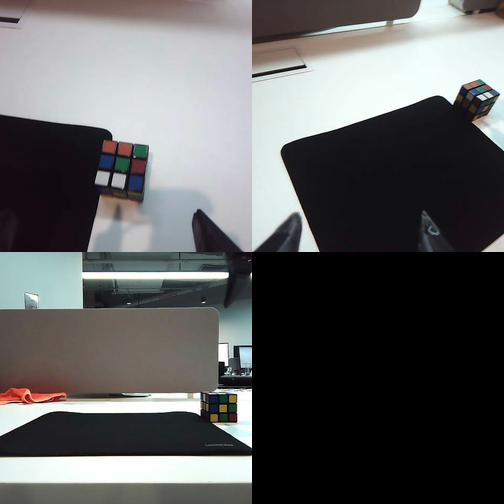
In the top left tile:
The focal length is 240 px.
- Please estimate how far the cube at column 122, row 169 lies from the point at column 15, row 154. (in centimeters) Just the number.
= 17.4
- How much distance separates the camera from the point at column 213, row 149, in centimeters? Just the number.
= 33.9
- I want to know how far the cube at column 122, row 169 is from the camera. (in centimeters) Just the number.
= 27.4
- Depth estimate for the point at column 202, row 72, please. (in centimeters) Just the number.
= 40.3
- Not the pixel distance, the real one: how far is the point at column 213, row 149 from the point at column 57, row 86, in centimeters? Just the number.
= 26.9
- Which would the camera see as farther away: the point at column 15, row 154 or the point at column 171, row 67?
= point at column 171, row 67
- Say how much deeper the point at column 66, row 95 sits than the point at column 232, row 207. (in centimeters) Just the number.
= 9.4
- What is the true 3D distance from the point at column 171, row 67 to the point at column 232, row 207, in centimeters? Just the number.
= 23.7
